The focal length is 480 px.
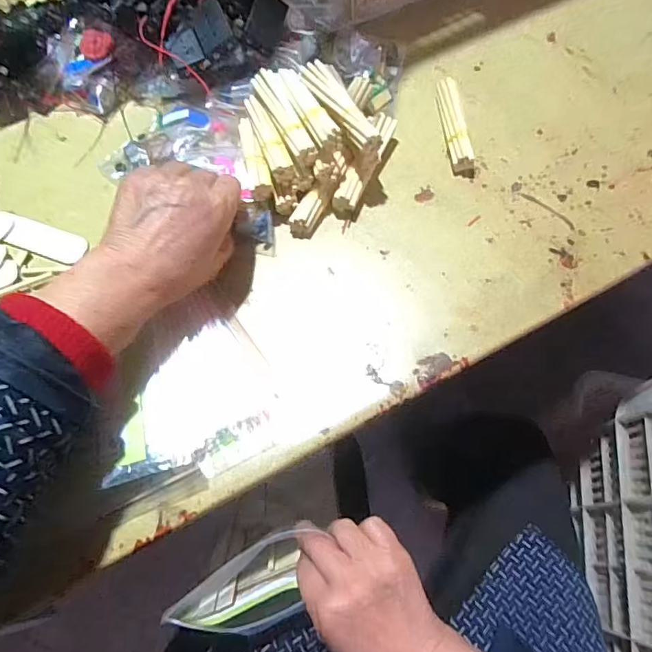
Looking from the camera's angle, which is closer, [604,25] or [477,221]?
[477,221]

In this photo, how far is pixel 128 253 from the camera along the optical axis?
1.015 feet

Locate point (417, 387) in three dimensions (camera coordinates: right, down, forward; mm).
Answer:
(67, 46, 349)

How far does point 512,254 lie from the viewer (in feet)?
1.285

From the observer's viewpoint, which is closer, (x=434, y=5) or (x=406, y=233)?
(x=406, y=233)

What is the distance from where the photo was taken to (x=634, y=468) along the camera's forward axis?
507mm

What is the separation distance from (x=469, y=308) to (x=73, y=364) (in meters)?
0.277

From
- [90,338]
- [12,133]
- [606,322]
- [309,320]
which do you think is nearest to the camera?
[90,338]

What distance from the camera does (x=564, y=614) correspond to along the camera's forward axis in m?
0.432

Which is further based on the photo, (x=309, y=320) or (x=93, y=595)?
(x=93, y=595)

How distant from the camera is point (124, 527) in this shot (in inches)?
12.58

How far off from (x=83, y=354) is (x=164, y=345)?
75 millimetres

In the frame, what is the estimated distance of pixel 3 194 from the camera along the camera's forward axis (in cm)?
44.9

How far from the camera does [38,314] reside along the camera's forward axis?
0.264 metres

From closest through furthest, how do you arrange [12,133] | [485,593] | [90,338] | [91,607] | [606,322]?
[90,338] < [485,593] < [12,133] < [606,322] < [91,607]

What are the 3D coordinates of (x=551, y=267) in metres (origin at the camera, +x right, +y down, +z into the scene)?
(0.183, -0.047, 0.384)

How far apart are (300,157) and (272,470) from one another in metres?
0.244

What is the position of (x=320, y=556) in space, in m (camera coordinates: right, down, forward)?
(-0.004, 0.166, 0.340)

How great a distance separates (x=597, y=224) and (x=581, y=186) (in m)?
0.042

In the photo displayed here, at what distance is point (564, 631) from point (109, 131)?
64.4cm

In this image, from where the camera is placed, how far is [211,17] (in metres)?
0.442

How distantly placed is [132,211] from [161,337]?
89 mm

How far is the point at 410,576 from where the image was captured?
12.86 inches
